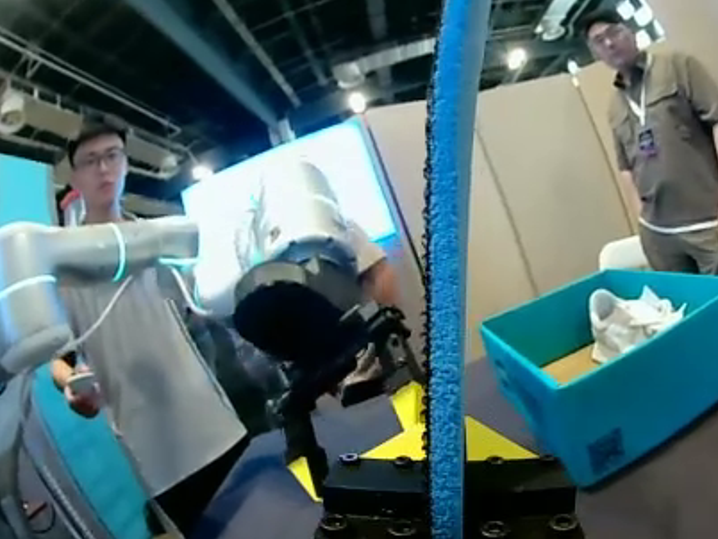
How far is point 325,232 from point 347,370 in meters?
0.128

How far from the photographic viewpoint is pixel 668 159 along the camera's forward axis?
2.811ft

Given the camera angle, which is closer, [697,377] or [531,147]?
[697,377]

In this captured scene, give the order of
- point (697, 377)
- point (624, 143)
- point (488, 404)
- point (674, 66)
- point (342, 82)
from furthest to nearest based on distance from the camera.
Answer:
point (342, 82) → point (624, 143) → point (674, 66) → point (488, 404) → point (697, 377)

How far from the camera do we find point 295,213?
37.0 centimetres

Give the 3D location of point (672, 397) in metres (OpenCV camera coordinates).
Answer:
(0.333, 0.143, 0.287)

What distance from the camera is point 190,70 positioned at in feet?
14.364

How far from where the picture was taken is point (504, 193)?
2079 millimetres

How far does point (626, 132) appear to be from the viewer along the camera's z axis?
3.395ft

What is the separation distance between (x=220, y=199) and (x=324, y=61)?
4.673 m

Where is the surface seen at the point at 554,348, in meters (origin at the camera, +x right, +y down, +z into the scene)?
(0.376, 0.157, 0.650)

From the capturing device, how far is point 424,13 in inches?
185.40

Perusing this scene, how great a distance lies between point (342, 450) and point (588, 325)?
55.8 centimetres

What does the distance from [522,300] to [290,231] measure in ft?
6.551

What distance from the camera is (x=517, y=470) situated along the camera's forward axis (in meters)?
0.071

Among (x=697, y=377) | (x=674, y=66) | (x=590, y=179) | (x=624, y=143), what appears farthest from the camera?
(x=590, y=179)

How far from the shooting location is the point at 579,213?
2027 millimetres

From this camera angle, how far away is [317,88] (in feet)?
19.578

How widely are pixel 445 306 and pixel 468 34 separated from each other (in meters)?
0.054

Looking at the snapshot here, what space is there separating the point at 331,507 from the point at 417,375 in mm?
165

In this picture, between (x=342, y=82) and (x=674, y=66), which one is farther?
(x=342, y=82)

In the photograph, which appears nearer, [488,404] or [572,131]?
[488,404]

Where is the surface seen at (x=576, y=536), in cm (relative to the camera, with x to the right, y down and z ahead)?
(3.9, 5.4, 5.1)
